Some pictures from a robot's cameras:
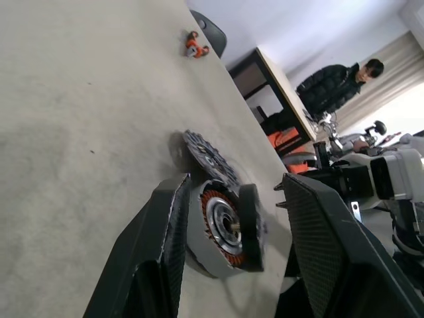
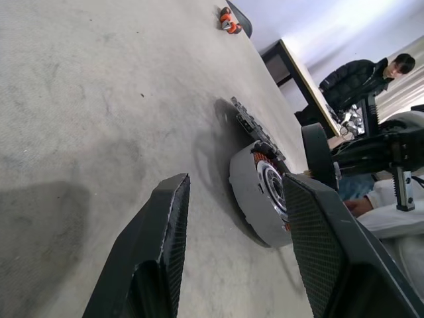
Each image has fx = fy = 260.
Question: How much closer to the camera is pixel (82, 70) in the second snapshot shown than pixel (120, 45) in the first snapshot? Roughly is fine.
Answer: 6 inches

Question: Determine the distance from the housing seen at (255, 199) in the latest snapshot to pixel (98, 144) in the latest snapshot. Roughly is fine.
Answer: ~5 inches

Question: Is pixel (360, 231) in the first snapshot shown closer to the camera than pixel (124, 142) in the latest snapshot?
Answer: Yes

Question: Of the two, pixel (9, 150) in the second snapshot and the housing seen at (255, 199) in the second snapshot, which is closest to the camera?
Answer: Pixel (9, 150) in the second snapshot

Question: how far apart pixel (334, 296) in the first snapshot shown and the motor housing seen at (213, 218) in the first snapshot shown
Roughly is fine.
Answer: ~7 inches

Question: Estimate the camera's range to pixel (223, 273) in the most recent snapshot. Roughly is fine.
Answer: ~6 inches

